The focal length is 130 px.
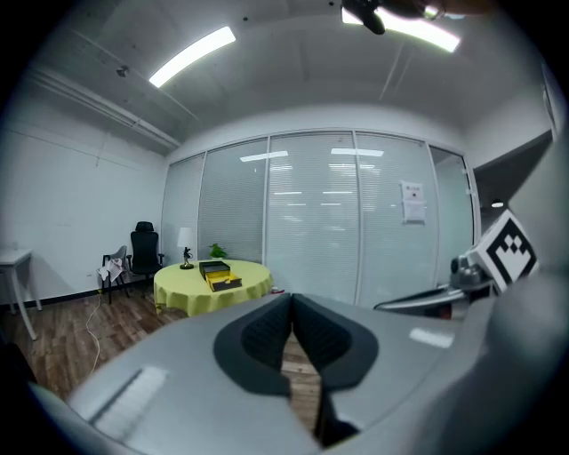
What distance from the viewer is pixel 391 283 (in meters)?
1.24

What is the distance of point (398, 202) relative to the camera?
1.26m

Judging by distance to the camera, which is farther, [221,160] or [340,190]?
[221,160]

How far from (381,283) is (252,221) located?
1.69 metres

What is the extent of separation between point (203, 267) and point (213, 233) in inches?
36.50

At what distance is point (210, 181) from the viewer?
1.77m

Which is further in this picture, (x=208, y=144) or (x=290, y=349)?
(x=208, y=144)

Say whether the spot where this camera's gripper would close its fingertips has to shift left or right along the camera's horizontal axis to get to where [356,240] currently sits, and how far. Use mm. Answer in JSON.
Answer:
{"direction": "right", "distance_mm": 749}

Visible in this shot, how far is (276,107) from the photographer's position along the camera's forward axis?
5.236ft

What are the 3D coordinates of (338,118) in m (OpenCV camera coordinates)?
(0.689, -1.439, 1.422)

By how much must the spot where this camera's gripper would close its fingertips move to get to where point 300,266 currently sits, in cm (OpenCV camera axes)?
(15.8, 38.6, 135.7)

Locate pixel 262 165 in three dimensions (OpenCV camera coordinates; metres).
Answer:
(-0.299, -0.785, 1.608)

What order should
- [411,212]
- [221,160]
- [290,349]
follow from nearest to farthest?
[290,349] < [411,212] < [221,160]

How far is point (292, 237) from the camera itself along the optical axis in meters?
1.50

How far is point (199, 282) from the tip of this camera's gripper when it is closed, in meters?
0.97

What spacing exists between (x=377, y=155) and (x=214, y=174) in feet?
7.20

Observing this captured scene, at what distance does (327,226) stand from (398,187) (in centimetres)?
99.2

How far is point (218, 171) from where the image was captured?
68.89 inches

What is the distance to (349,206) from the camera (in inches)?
54.34

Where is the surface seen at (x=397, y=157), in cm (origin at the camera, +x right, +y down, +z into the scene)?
(138.3, -86.3, 126.6)

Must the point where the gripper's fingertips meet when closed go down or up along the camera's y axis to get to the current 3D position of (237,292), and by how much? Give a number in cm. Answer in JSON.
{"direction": "down", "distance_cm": 34.6}

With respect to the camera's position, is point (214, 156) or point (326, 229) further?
point (214, 156)

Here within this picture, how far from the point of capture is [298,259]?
1.48 metres

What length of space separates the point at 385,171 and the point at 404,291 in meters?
1.44

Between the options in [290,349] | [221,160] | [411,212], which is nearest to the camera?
[290,349]

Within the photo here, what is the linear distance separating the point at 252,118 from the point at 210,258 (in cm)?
215.6

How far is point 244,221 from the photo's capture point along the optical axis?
1.63 m
